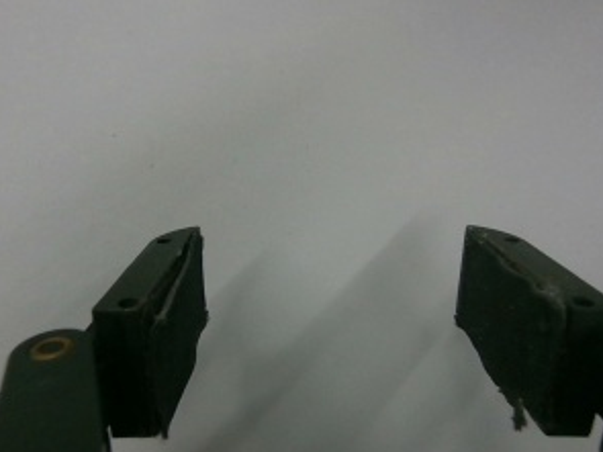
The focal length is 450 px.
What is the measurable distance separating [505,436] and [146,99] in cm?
14.6

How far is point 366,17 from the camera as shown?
161 mm

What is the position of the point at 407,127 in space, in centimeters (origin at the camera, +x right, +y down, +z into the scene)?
(3.4, -3.2, 14.4)

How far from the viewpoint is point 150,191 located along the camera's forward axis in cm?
13.6

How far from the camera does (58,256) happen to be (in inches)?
5.08

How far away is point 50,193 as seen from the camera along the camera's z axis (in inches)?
5.38

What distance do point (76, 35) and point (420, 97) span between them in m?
0.125

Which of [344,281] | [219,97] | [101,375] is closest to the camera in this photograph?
[101,375]

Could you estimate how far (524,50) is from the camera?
155 millimetres

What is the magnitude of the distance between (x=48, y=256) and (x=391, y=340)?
101 millimetres

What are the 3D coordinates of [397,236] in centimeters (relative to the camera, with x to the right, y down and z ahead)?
(2.8, 0.3, 13.0)

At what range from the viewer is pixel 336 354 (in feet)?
0.387

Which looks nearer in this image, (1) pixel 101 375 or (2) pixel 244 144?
(1) pixel 101 375

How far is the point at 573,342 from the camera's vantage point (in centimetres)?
6.6

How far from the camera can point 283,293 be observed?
12.4 centimetres

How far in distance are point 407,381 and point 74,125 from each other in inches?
5.12

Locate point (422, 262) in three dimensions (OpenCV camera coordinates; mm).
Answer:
(34, 10, 127)

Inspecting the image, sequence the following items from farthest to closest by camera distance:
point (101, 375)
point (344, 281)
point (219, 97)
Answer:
1. point (219, 97)
2. point (344, 281)
3. point (101, 375)

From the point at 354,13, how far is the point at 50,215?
0.125 m

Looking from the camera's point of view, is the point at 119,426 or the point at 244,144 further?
the point at 244,144

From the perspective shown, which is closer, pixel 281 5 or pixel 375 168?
pixel 375 168

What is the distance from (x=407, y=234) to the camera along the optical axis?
130 millimetres
